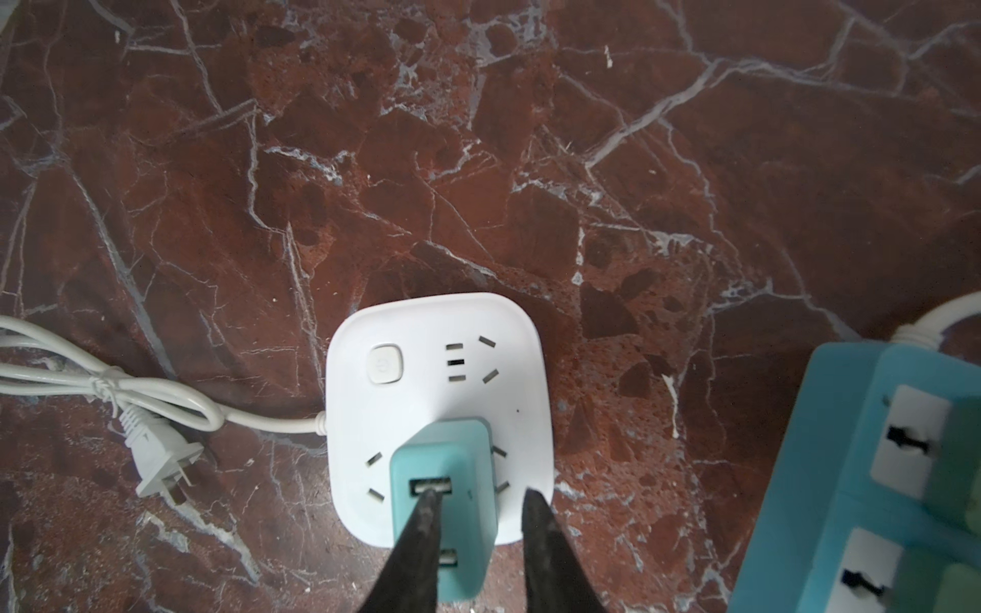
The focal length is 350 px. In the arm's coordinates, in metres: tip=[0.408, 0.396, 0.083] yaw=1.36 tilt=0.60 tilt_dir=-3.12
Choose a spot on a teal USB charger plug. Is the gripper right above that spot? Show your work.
Teal USB charger plug: pixel (443, 451)
Where the gripper would land: (475, 499)
Gap right in the picture: about -0.010 m
Gap up in the picture: about 0.012 m
Picture right, in the arm's axes = (cos(yaw), sin(yaw)) = (cos(1.36), sin(1.36)) = (0.209, 0.978)
Picture up, in the arm's axes = (-sin(yaw), cos(yaw)) = (-0.978, 0.209)
Move = gap right * picture right + gap up * picture up = -0.010 * (0.209, 0.978) + 0.012 * (-0.978, 0.209) = (-0.014, -0.007) m
Target = tip + move = (0.408, 0.396) + (-0.014, -0.007) = (0.394, 0.389) m
Distance to move = sqrt((-0.014)^2 + (-0.007)^2) = 0.016 m
Lined up (within 0.02 m)? 0.016 < 0.02, so yes
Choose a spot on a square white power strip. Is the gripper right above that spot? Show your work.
Square white power strip: pixel (414, 328)
Where the gripper would land: (475, 499)
Gap right in the picture: about -0.034 m
Gap up in the picture: about 0.049 m
Picture right, in the arm's axes = (cos(yaw), sin(yaw)) = (cos(1.36), sin(1.36)) = (0.209, 0.978)
Picture up, in the arm's axes = (-sin(yaw), cos(yaw)) = (-0.978, 0.209)
Move = gap right * picture right + gap up * picture up = -0.034 * (0.209, 0.978) + 0.049 * (-0.978, 0.209) = (-0.055, -0.023) m
Target = tip + move = (0.408, 0.396) + (-0.055, -0.023) = (0.353, 0.373) m
Distance to move = sqrt((-0.055)^2 + (-0.023)^2) = 0.060 m
Lined up (within 0.02 m)? 0.060 >= 0.02, so no
